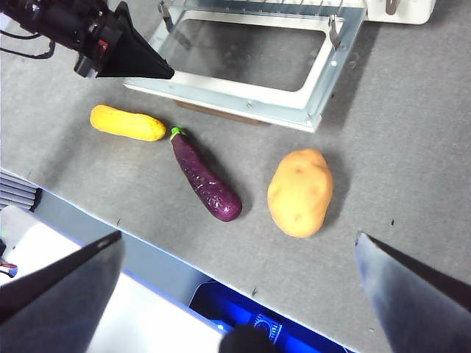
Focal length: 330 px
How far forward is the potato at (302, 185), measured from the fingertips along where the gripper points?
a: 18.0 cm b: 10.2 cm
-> a: 18.0 cm
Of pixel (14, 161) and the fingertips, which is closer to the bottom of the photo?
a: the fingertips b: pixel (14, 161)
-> a: the fingertips
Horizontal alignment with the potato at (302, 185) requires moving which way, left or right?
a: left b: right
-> b: right
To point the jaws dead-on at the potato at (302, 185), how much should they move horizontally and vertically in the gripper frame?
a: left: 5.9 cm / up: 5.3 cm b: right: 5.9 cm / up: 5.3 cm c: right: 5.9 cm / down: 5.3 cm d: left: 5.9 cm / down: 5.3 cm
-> c: right: 5.9 cm / down: 5.3 cm
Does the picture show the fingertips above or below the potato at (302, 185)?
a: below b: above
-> a: below
